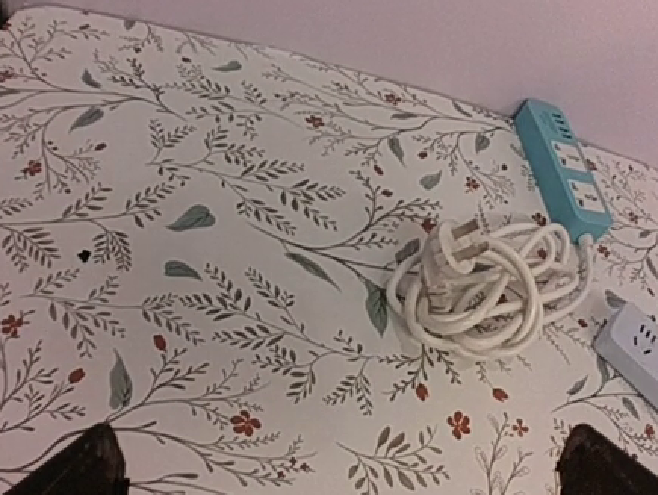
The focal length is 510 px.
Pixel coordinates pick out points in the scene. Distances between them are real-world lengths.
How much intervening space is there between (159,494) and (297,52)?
1.265ft

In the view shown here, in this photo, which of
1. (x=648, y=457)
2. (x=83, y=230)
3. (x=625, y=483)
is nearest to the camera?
(x=625, y=483)

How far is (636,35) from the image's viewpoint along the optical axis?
0.418 m

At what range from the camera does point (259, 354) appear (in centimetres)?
28.7

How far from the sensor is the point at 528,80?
0.475 metres

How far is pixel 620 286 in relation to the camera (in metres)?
0.412

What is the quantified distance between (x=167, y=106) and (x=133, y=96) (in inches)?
1.13

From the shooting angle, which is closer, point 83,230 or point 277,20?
point 83,230

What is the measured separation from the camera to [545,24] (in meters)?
0.421

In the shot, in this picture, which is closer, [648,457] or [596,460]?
[596,460]

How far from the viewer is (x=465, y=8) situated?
0.414 meters

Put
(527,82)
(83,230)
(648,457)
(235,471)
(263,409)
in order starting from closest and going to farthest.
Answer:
(235,471), (263,409), (83,230), (648,457), (527,82)

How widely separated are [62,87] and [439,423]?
1.181 ft

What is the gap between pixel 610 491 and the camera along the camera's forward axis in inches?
2.95

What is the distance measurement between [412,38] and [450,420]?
0.331 meters

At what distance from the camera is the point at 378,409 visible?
0.288 meters

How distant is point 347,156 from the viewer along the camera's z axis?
399mm

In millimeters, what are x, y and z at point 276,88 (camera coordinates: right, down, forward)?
(-45, -134, 422)

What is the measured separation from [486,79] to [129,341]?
403 millimetres

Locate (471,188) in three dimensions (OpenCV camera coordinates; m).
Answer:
(0.120, -0.049, 0.423)

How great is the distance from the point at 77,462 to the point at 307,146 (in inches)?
13.19

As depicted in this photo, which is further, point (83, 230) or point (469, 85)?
point (469, 85)

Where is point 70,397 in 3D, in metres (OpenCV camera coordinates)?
(-0.134, 0.080, 0.239)
